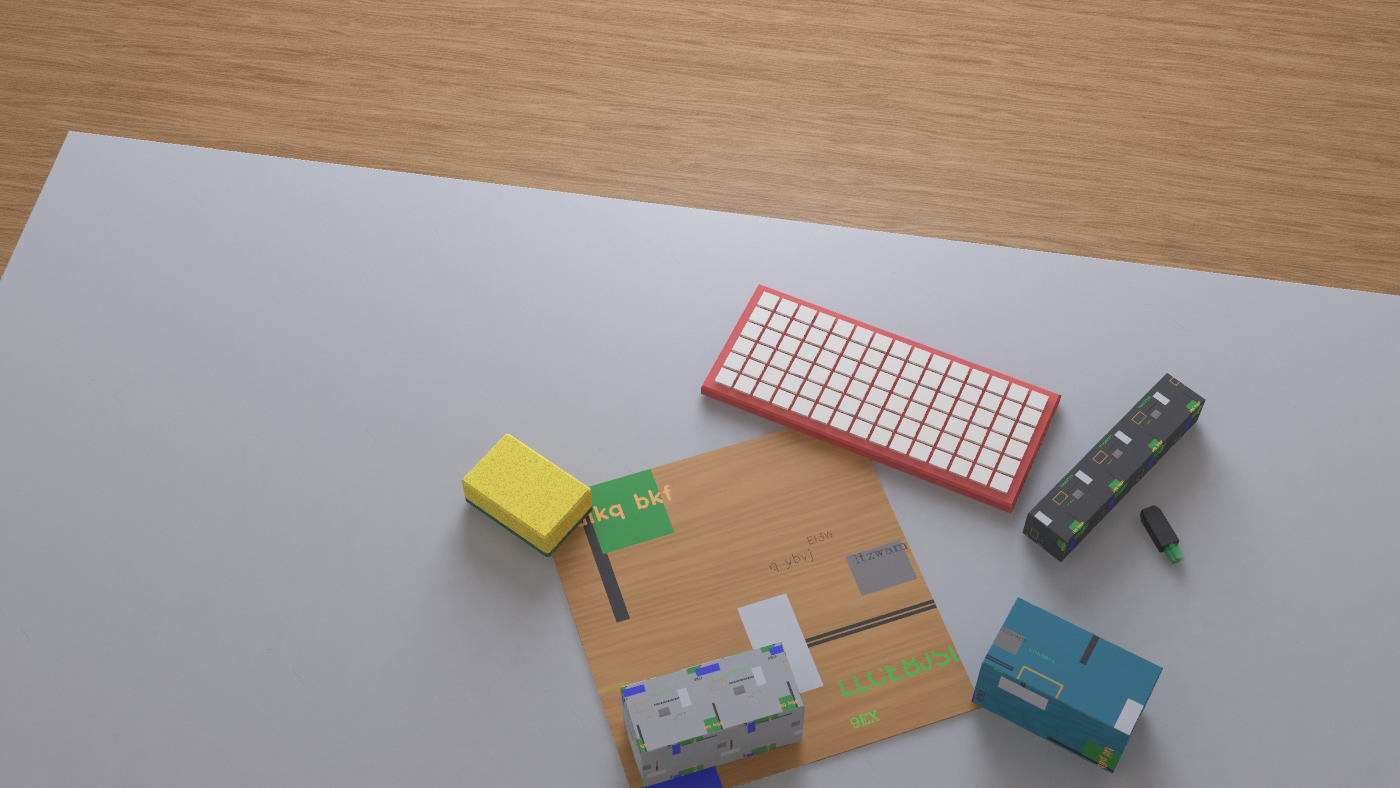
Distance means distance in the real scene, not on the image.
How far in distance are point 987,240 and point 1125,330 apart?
1.160 metres

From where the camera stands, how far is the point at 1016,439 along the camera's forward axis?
167.7cm

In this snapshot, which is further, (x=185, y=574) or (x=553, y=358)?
(x=553, y=358)

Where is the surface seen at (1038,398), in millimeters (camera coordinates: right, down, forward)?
(306, 4, 1698)

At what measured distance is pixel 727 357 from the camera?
67.93 inches

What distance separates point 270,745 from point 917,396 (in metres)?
0.640

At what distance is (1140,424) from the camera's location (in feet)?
5.446

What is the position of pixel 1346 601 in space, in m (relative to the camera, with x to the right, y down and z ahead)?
(0.552, 0.177, 1.603)

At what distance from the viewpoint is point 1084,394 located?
1721mm

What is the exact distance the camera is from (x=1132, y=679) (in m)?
1.479

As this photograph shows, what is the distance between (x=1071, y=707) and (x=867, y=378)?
0.382m

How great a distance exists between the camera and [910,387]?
1706 millimetres

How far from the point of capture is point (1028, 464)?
1664mm

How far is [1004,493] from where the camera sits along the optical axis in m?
1.647

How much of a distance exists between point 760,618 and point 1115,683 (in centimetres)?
30.2

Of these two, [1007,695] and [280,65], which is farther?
[280,65]

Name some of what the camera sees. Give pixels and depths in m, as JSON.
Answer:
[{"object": "keyboard", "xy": [883, 397], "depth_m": 1.700}]

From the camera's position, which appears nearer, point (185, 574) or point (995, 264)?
point (185, 574)
